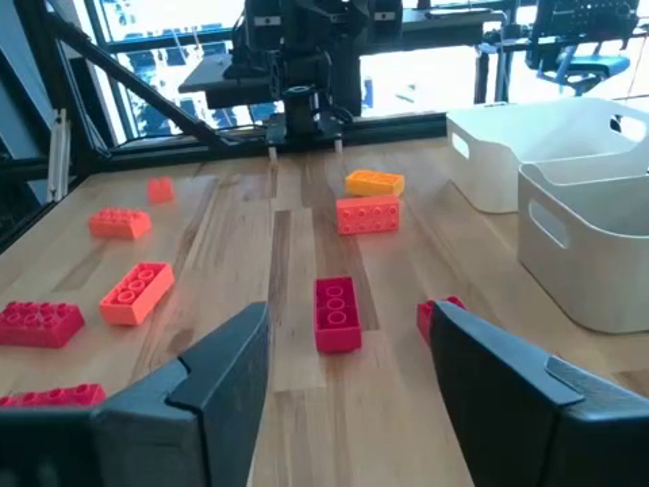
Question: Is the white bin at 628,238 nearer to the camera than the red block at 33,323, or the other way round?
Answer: white bin

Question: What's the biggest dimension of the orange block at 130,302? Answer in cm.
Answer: 6.8

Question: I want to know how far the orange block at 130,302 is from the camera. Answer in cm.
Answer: 35.2

